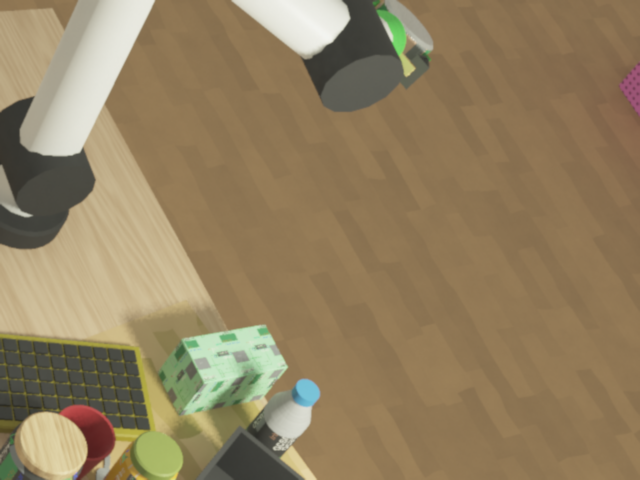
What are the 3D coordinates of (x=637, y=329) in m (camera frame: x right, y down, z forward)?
(0.678, 0.191, 4.255)

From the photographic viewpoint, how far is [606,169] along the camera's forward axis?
14.936ft

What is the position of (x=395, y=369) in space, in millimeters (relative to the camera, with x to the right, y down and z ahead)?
(145, 249, 3834)

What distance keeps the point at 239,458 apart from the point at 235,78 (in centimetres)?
189.8

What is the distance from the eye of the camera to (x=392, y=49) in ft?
7.117

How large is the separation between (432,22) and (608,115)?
1.576 ft

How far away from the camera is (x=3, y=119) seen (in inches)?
93.00

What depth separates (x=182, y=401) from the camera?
2.366 metres

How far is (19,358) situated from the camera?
7.537ft

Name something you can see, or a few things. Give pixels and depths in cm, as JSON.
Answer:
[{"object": "bottle", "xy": [285, 417], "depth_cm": 229.6}]

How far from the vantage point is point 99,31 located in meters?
2.171

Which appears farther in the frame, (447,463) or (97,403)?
(447,463)

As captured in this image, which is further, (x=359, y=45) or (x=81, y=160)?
(x=81, y=160)

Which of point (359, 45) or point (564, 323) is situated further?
point (564, 323)

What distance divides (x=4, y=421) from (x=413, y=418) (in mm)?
1638

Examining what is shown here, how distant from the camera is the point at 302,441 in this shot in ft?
11.837

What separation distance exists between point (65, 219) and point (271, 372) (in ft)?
1.037

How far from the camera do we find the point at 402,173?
13.782ft
